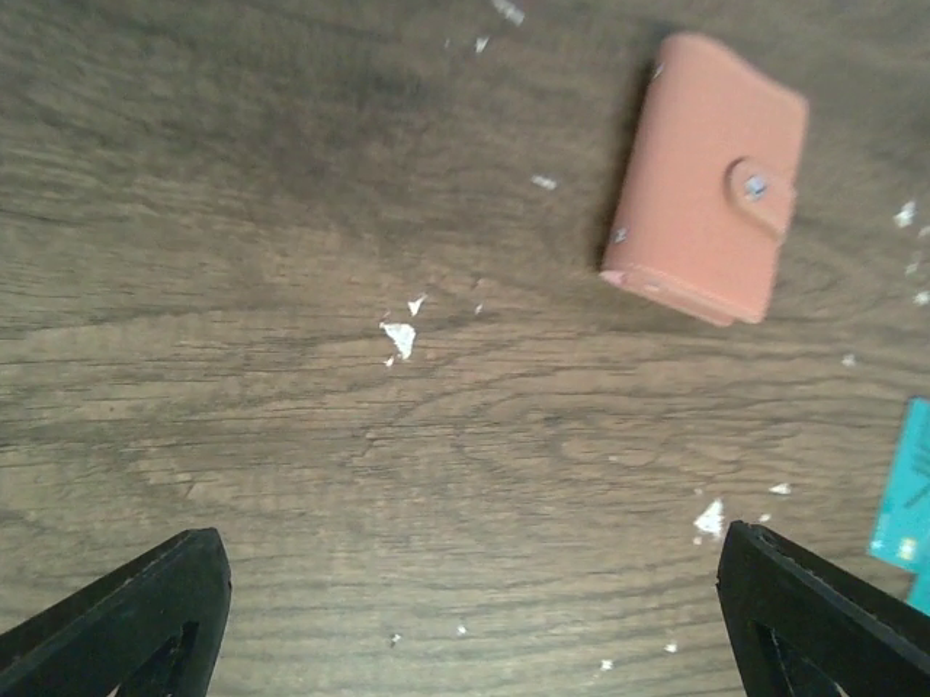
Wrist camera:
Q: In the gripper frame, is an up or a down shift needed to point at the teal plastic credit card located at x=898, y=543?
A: down
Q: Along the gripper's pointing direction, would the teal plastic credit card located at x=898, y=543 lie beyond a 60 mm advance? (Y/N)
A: Y
